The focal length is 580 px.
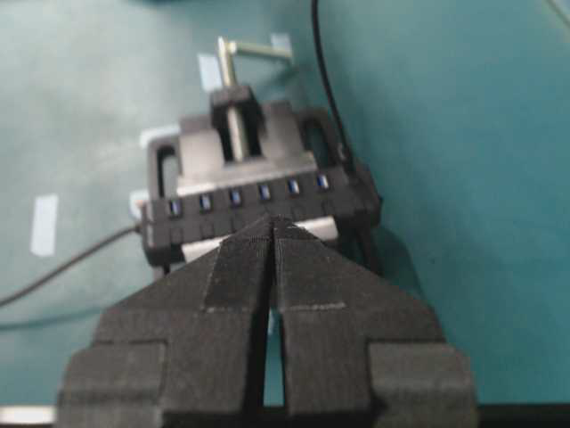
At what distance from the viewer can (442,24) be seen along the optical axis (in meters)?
0.595

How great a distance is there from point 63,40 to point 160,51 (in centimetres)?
10.9

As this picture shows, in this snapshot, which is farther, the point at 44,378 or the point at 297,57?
the point at 297,57

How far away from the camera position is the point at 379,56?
22.33 inches

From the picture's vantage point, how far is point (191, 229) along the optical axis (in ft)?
1.257

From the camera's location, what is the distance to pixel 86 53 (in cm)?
59.3

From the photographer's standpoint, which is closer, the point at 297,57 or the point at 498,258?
the point at 498,258

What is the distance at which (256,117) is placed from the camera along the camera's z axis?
19.08 inches

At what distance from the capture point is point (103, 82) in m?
0.563

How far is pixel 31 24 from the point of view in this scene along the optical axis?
2.066 feet

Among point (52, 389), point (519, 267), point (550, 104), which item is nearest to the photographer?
point (52, 389)

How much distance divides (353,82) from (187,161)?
18.7cm

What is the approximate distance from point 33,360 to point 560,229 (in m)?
0.389

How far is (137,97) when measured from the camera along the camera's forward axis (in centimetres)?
54.8

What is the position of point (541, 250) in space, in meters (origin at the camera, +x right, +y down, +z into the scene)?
(0.191, 0.021, 0.423)

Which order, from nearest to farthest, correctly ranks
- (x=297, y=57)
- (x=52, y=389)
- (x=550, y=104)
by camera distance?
(x=52, y=389) → (x=550, y=104) → (x=297, y=57)

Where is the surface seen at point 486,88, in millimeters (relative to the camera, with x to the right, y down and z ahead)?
(189, -122, 531)

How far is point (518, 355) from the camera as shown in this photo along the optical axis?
375 millimetres

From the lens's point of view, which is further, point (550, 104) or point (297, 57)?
point (297, 57)

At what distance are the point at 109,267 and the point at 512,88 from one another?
1.268ft

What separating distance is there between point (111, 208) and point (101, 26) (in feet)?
0.838

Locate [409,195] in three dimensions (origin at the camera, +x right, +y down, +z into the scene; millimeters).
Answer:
(102, -20, 461)

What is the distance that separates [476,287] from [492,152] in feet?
0.442
